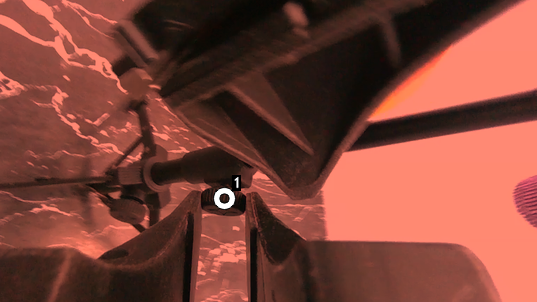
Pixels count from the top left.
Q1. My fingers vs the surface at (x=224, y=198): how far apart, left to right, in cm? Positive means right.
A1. 0.1

